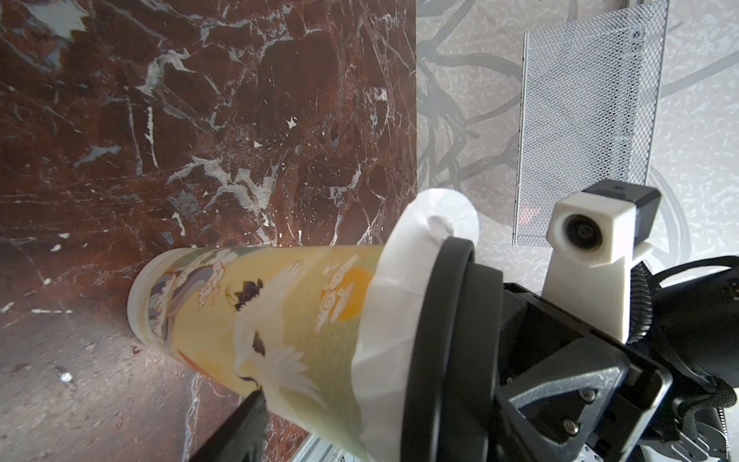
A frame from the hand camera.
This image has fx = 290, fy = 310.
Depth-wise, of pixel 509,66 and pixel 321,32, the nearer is pixel 321,32.
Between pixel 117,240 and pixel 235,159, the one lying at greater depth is pixel 235,159.
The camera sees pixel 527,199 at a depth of 54.0cm.
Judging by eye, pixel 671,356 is 19.1cm from the camera.
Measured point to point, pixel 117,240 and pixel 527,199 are 57.8cm apart.
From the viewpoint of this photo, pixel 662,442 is 21.7cm away.
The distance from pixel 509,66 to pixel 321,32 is 46.4cm.
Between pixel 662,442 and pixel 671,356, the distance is 8.1cm.
